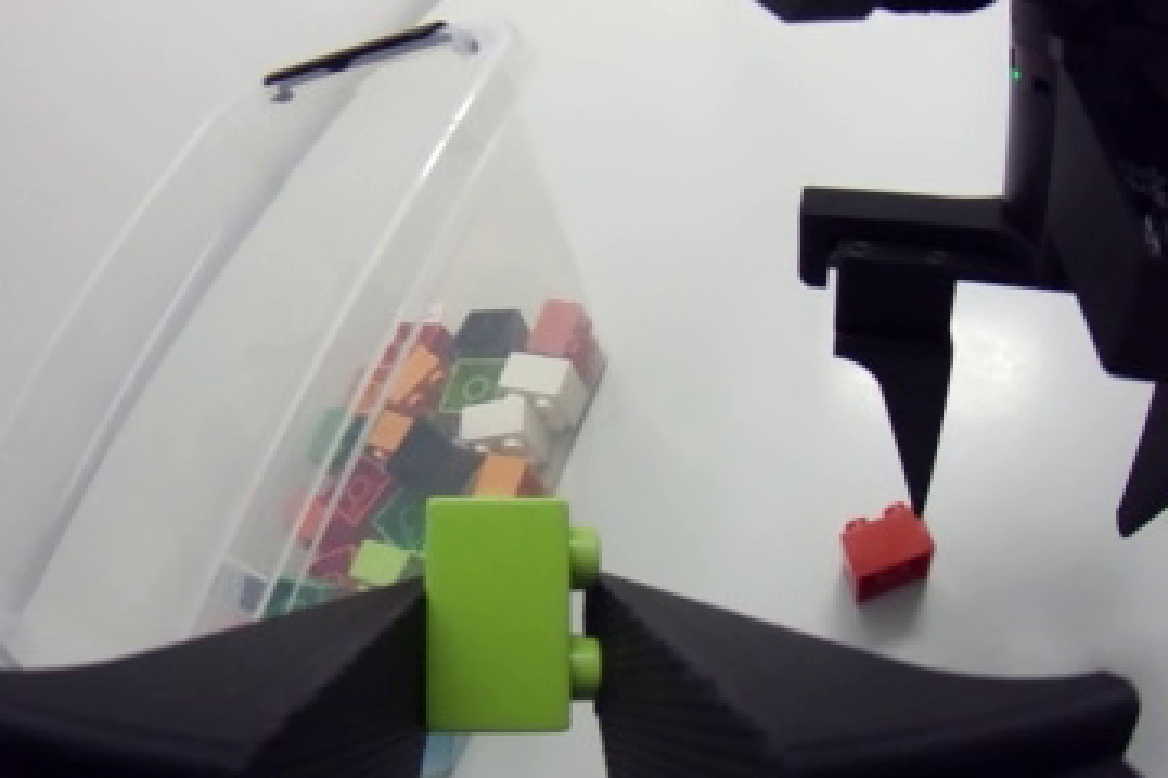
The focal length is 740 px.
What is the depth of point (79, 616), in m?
0.269
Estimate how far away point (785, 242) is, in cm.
36.2
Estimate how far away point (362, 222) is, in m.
0.379
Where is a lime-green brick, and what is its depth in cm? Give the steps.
Pixel: (502, 613)
Edge pixels: (510, 496), (510, 734)
Size in the image = 734 - 496 = 238 px
Physical size ≈ 3.2 cm
Distance from the camera = focal length × physical size / size in the image = 740 × 3.2 / 238 = 9.9 cm
